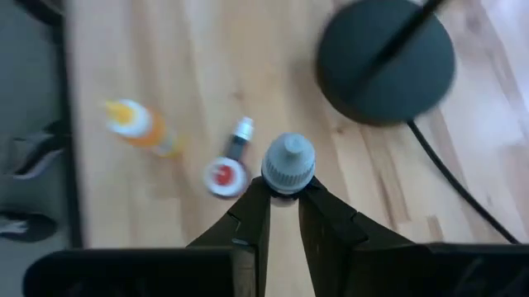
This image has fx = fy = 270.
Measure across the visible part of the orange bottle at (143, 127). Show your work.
Physical span ≈ 3.2 cm
Opposite edges: (134, 145), (152, 111)
Apparent span = √((152 - 134)² + (145 - 111)²) = 38 px
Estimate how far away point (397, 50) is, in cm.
27.1
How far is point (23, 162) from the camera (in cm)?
28.5
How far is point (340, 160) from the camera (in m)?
0.294
